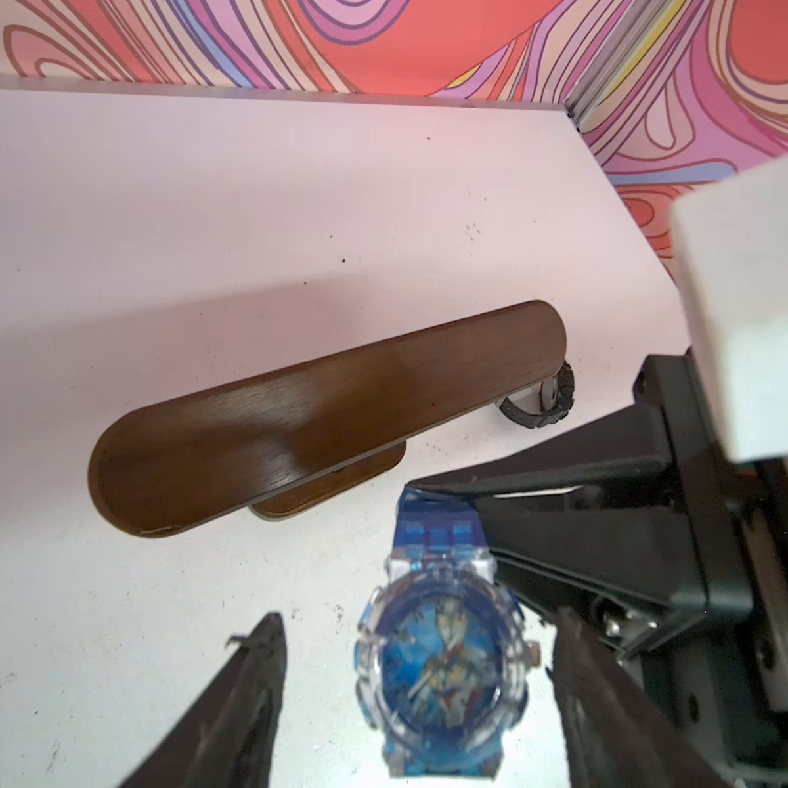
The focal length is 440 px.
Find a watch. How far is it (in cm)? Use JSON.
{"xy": [442, 655], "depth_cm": 9.3}
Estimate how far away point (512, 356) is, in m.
0.247
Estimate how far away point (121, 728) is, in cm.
23.9
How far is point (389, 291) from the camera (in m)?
0.430
